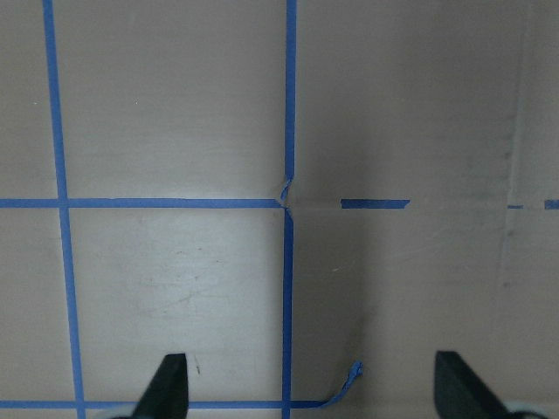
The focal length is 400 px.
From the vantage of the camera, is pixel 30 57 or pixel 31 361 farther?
pixel 31 361

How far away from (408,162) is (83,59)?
0.35 m

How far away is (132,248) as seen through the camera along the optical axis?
1.451 ft

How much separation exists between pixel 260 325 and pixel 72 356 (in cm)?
21.9

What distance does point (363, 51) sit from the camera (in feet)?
1.35

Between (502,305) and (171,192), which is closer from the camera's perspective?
(171,192)

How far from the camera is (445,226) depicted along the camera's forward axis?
44.5 cm

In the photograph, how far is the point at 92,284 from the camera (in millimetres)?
449

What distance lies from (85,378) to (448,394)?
0.46 metres

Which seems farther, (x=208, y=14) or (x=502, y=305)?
(x=502, y=305)

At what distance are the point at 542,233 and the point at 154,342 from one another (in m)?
0.46

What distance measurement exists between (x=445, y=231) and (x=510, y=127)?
129 mm

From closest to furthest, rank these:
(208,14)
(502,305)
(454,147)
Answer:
1. (208,14)
2. (454,147)
3. (502,305)

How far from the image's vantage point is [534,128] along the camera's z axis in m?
0.43

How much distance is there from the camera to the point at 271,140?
42.5 cm

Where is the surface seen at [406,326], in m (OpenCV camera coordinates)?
(0.142, 0.135, 0.465)

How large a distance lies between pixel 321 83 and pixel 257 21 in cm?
8.9

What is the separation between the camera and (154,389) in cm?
11.8

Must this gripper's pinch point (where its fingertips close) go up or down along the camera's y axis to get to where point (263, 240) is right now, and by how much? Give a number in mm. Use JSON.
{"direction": "up", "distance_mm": 24}

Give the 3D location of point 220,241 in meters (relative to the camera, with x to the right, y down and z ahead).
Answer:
(-0.069, 0.035, 0.443)

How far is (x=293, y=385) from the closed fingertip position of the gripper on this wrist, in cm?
34.8

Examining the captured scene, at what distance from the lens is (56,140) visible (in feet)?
1.38

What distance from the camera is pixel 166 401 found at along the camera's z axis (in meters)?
0.12

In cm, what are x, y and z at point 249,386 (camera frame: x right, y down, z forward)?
(-4.0, 20.8, 47.4)

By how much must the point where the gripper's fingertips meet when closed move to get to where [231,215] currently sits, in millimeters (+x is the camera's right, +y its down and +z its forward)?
(-68, -52, 277)

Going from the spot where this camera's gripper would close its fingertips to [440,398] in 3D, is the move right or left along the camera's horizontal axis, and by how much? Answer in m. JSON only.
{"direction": "right", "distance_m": 0.043}

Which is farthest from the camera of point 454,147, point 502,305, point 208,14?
point 502,305
